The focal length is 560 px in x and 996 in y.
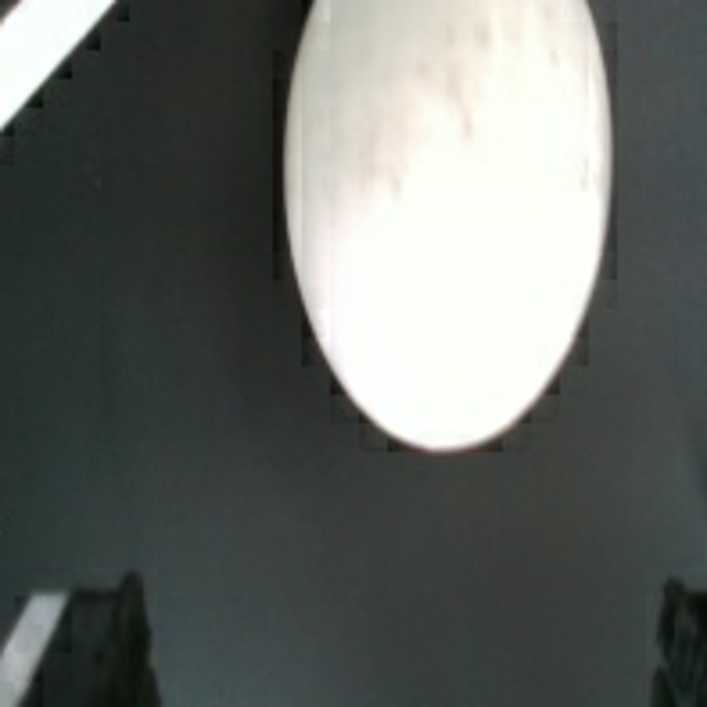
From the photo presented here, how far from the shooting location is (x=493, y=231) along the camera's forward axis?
0.274ft

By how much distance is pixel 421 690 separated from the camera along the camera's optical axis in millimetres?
154

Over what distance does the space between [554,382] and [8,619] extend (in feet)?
0.471

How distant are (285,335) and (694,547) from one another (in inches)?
4.55

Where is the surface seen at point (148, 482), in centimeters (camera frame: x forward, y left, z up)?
(14.5, 5.1, -1.8)

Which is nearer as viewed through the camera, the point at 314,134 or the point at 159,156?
the point at 314,134

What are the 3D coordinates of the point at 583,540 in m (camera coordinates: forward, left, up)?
(0.152, -0.062, -0.028)

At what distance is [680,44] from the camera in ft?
0.463

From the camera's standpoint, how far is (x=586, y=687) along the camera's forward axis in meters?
0.156

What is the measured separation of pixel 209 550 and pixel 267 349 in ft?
0.108

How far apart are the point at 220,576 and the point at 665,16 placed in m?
0.138

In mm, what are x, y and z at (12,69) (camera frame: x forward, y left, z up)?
(133, 79, 37)

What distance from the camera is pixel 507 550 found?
0.152 metres

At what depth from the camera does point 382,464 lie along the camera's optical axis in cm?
14.8

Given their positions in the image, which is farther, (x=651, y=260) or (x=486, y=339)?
(x=651, y=260)

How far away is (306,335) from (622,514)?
89 mm

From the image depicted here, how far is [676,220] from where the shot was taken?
0.146m

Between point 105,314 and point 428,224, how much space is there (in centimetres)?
9.1

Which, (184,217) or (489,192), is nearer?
(489,192)

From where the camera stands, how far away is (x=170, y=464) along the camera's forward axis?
14.4 cm

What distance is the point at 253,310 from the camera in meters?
0.142
